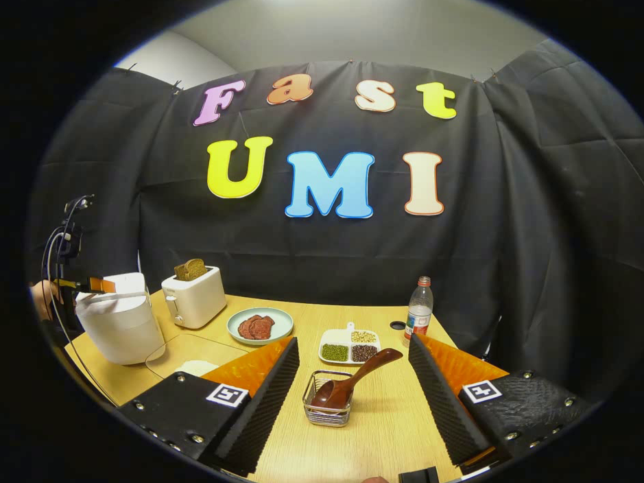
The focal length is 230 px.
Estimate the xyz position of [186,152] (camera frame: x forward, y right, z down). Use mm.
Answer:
(906, -734, -523)

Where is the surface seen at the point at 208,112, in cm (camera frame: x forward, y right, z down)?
(88.0, -65.5, -79.0)

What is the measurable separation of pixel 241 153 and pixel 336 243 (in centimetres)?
64.0

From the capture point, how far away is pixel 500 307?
1.937ft

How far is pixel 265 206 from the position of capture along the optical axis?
0.91 meters

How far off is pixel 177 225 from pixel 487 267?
1413 mm

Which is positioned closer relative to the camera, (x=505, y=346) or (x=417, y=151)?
(x=505, y=346)

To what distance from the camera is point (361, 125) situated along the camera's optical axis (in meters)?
0.82

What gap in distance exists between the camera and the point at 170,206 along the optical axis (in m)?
0.94

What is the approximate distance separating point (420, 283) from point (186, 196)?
1088mm

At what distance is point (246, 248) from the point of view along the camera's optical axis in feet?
3.07

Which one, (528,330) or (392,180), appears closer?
(528,330)

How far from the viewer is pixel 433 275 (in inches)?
31.47

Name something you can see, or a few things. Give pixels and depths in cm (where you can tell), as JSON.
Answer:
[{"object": "wooden spoon", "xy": [350, 381], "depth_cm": 27.1}, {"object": "wire holder", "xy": [327, 407]}]

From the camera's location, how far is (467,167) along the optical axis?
0.74m

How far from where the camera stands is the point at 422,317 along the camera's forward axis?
449 millimetres

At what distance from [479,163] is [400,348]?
870 millimetres
